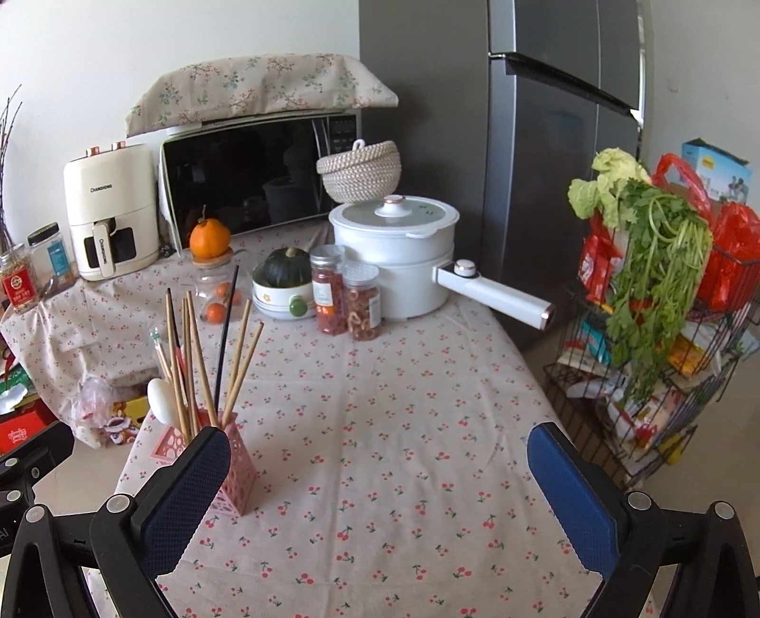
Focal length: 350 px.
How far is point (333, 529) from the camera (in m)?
0.322
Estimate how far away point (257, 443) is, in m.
0.422
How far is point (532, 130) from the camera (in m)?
0.651
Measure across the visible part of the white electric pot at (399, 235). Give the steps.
Actual span: about 20.5 cm
Opposite edges: (438, 306), (445, 203)
Span in pixels = sqrt((445 - 438)^2 + (306 - 203)^2) = 103 px
